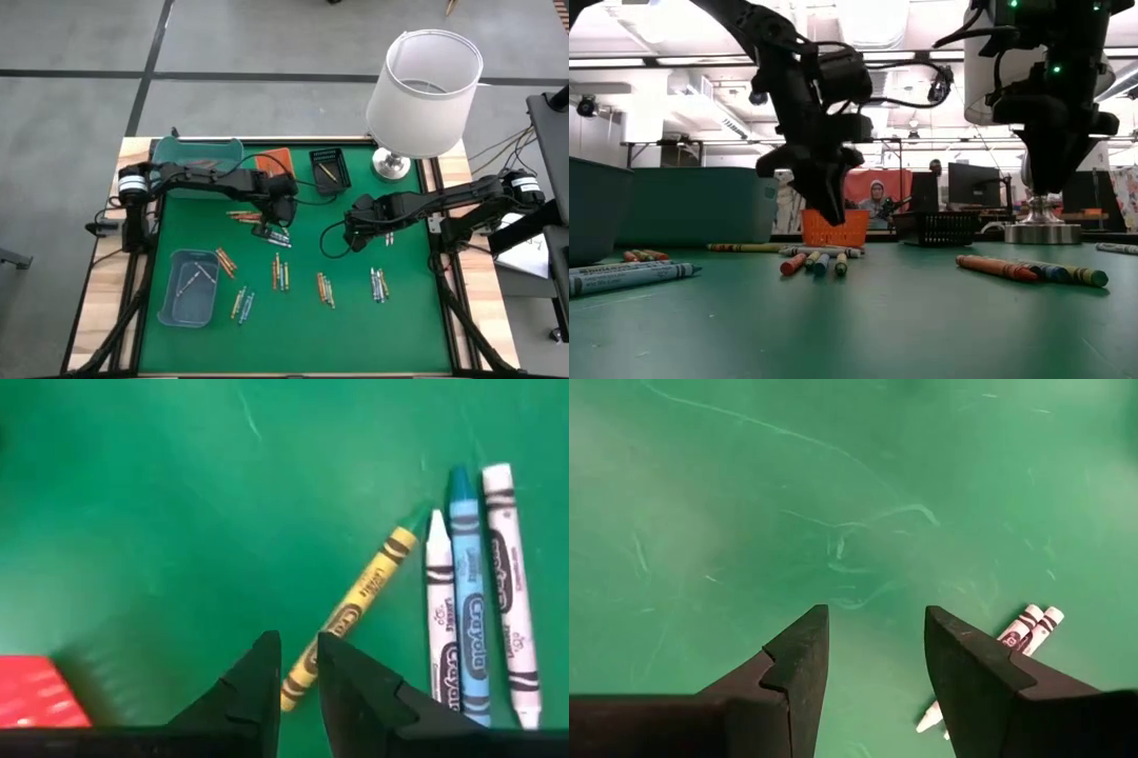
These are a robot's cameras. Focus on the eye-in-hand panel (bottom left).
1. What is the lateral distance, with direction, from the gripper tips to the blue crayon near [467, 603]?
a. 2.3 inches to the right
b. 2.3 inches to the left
a
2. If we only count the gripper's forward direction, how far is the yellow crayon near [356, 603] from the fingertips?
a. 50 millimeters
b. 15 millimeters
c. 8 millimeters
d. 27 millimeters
d
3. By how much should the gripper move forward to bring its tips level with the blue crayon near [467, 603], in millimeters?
20 millimeters
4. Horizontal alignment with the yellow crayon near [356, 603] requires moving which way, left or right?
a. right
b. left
a
